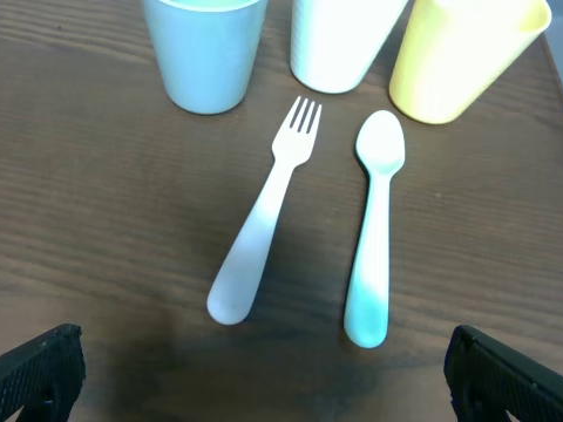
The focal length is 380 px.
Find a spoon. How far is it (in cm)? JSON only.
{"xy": [380, 144], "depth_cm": 25.3}
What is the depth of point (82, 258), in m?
0.199
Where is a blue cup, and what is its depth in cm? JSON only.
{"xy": [205, 31], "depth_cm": 19.7}
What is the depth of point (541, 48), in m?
0.354
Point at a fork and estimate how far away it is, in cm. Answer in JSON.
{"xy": [231, 294], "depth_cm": 19.4}
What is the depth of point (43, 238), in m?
0.203
